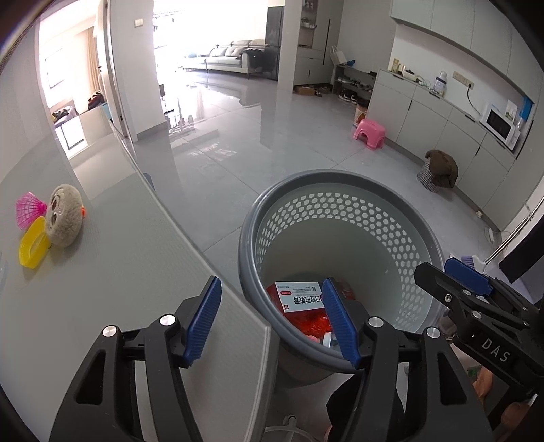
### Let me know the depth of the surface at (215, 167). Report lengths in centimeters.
148.2 centimeters.

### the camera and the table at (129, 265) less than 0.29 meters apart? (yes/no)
Yes.

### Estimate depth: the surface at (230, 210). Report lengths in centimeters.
122.0 centimeters.

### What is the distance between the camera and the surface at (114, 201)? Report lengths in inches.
8.1 inches.

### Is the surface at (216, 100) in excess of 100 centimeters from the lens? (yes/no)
Yes.

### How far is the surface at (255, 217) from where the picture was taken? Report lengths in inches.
8.9 inches.

